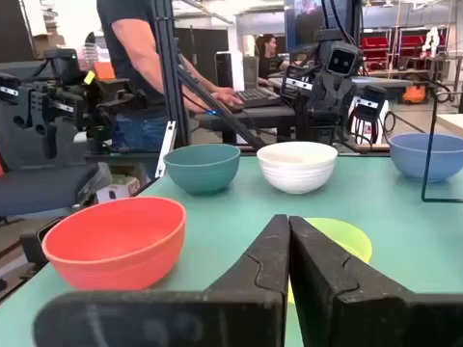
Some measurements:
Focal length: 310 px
right of the claw: the yellow-green bowl seen at (348,236)? Reply YES or NO.
Answer: YES
Left or right of the claw is the red bowl seen at (113,246)? Answer in a sentence.
Answer: To grasp the red bowl seen at (113,246), the jaws have to slide left.
How far forward is the red bowl seen at (113,246), measured from the fingertips along where the gripper points in inches? Answer in a sentence.
Answer: In the gripper's forward direction, the gap from the tips to the red bowl seen at (113,246) measures 10.2 in.
How much more forward travel do the fingers need to be level with the yellow-green bowl seen at (348,236) in inches? Answer in a sentence.
Answer: Measured along the approach axis, the fingertips are short of the yellow-green bowl seen at (348,236) by 9.1 in.
